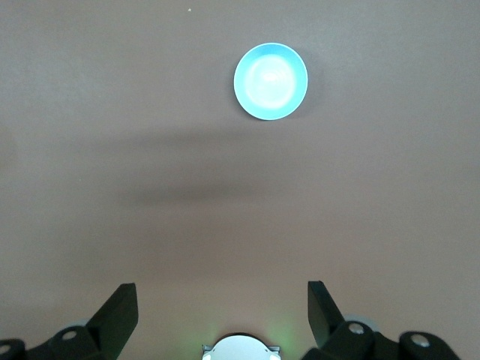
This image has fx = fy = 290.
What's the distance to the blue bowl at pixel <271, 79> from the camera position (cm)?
50.5 cm
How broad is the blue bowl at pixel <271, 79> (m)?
0.123 m
